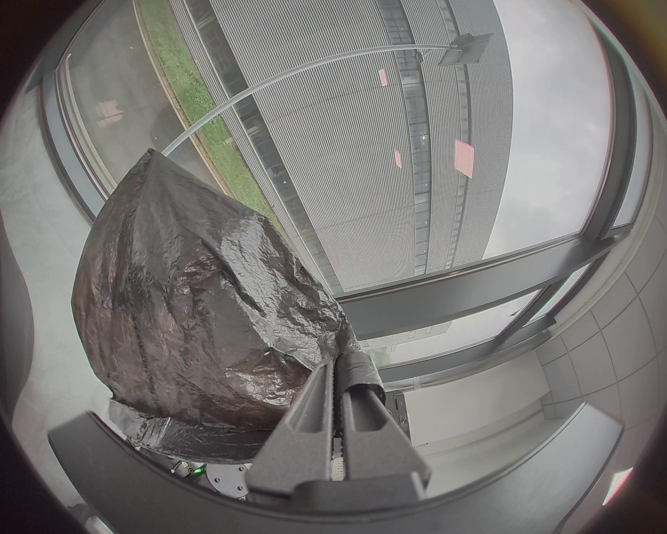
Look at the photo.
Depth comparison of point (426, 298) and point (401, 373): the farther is point (401, 373).
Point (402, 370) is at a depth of 1.7 m.
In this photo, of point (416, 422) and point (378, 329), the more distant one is point (416, 422).
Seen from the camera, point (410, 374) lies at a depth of 1.6 m.
